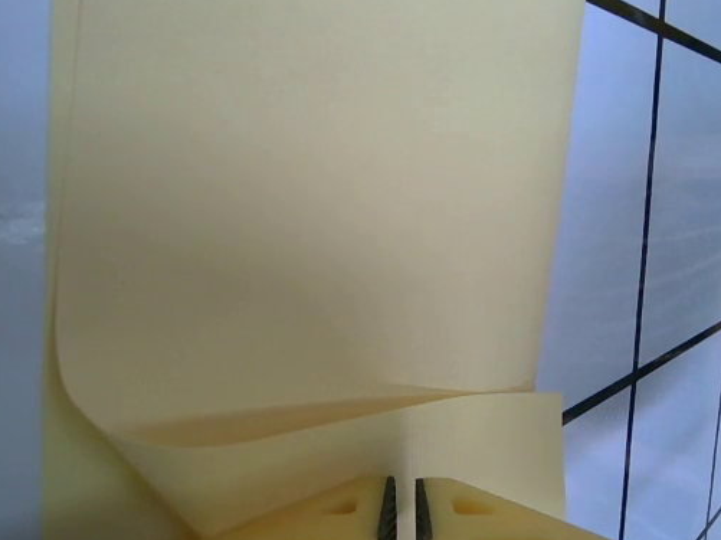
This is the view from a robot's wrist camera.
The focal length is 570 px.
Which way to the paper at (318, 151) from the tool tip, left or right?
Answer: left
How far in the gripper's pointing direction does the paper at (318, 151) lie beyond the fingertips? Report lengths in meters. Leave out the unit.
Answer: 0.011
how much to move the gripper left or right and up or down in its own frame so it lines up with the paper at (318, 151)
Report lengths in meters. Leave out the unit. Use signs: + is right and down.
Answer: (-0.012, -0.055)
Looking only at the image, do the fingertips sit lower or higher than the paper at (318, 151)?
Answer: lower
